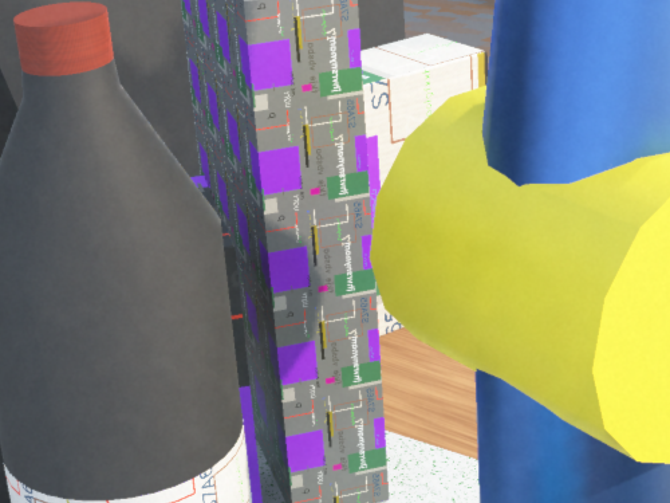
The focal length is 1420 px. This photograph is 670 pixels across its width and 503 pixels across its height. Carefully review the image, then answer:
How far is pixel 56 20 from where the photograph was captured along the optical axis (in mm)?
445

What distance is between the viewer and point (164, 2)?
1.204 m

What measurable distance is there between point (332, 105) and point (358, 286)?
9.3 centimetres

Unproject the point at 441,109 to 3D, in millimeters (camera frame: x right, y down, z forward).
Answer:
(40, -54, 539)

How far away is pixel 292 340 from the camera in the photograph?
2.248ft

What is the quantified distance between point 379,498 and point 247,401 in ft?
0.383

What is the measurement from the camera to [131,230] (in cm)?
45.0

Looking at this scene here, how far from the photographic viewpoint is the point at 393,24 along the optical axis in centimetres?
145.2

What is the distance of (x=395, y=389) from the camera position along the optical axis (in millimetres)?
845

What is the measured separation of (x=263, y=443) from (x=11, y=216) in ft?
1.154

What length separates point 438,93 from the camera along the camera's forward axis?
0.872 m

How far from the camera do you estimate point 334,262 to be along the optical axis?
675 millimetres

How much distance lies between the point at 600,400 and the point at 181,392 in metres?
0.137

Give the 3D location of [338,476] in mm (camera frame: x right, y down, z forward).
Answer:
(2, 114, 723)
